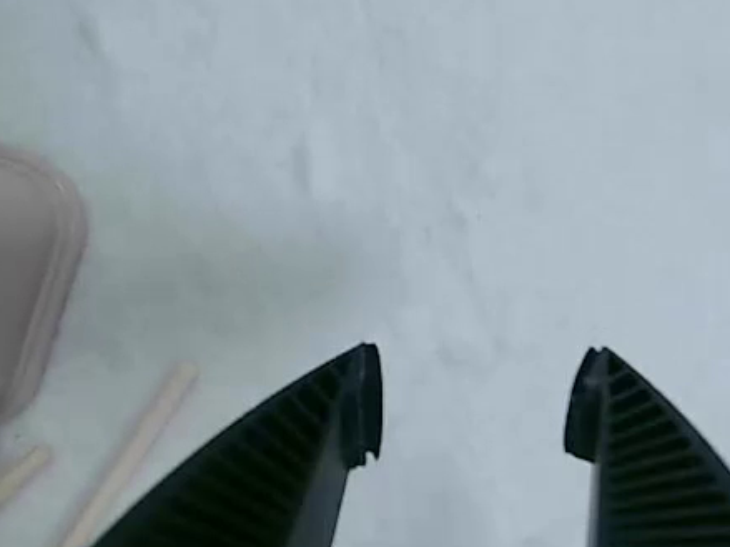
The camera is separated from point (88, 45) by 8.0 in.
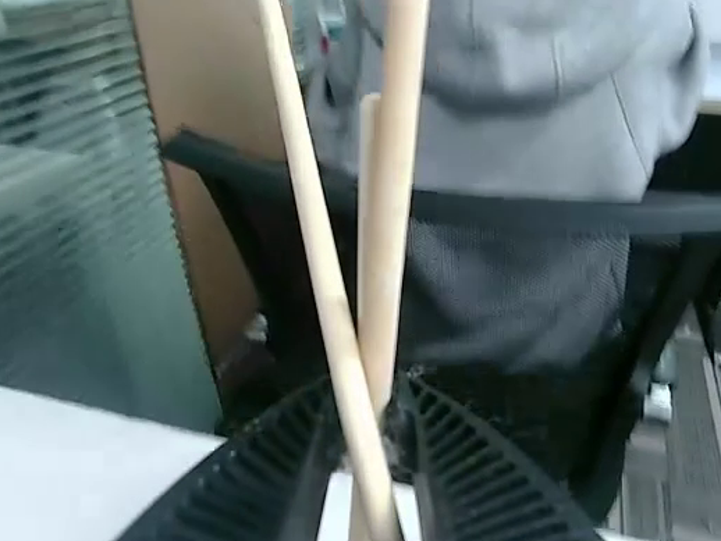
The camera is separated from point (698, 310) by 72.7 in.
